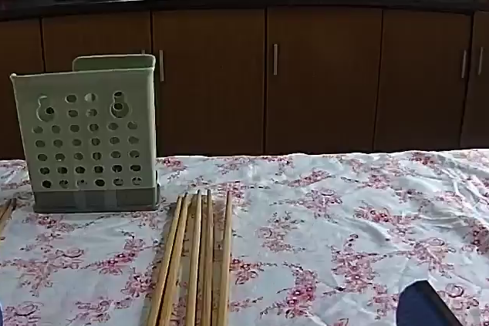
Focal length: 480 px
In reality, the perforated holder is 13cm wide.
